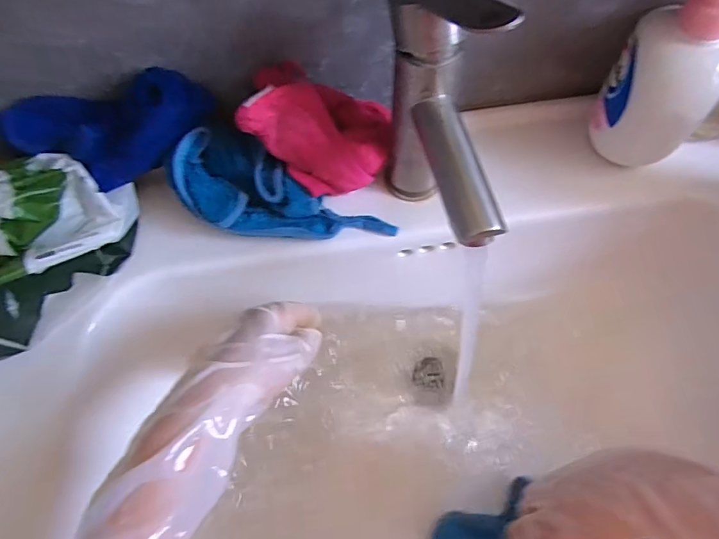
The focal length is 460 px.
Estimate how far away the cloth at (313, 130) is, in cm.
36.0
